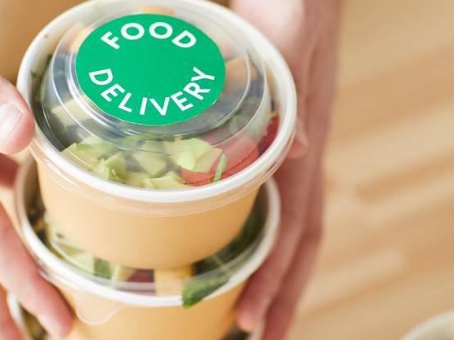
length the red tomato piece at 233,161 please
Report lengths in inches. Around 1.7 in long.
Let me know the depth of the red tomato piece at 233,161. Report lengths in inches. The red tomato piece at 233,161 sits about 32.4 in away.
